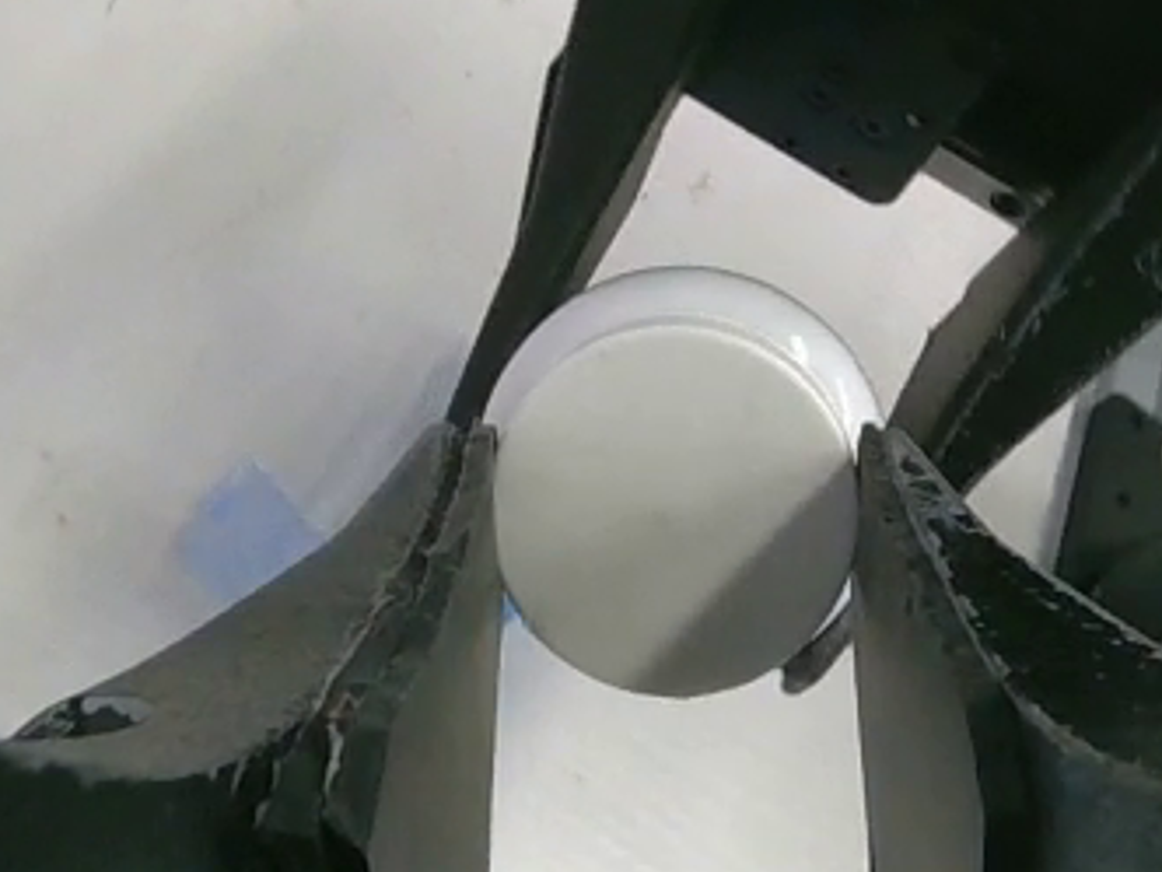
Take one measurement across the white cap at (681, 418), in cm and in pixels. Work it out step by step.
Real size: about 4.5 cm
Edge pixels: (633, 687), (708, 270)
Size in the image = sqrt((708 - 633)^2 + (687 - 270)^2) = 424 px
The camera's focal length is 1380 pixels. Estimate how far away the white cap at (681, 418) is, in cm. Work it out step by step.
Distance from the camera = focal length * real size / size in the image = 1380 * 4.5 / 424 = 14.6 cm
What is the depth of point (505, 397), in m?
0.145
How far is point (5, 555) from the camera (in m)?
0.310
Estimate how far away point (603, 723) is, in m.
0.363
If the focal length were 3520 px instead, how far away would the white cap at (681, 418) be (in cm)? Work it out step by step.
Distance from the camera = focal length * real size / size in the image = 3520 * 4.5 / 424 = 37.4 cm
